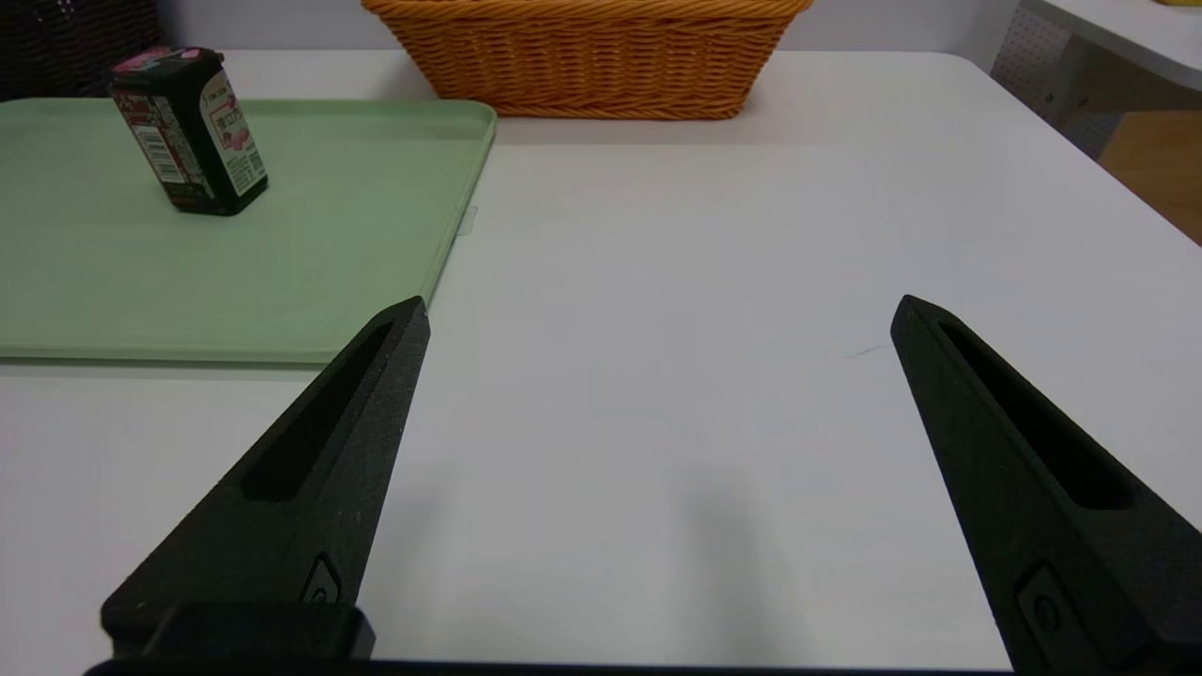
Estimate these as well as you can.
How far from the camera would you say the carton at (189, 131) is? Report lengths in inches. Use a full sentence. From the viewpoint of this photo, the carton at (189, 131) is 12.4 in away.
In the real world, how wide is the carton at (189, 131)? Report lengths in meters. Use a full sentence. The span of the carton at (189, 131) from edge to edge is 0.055 m.
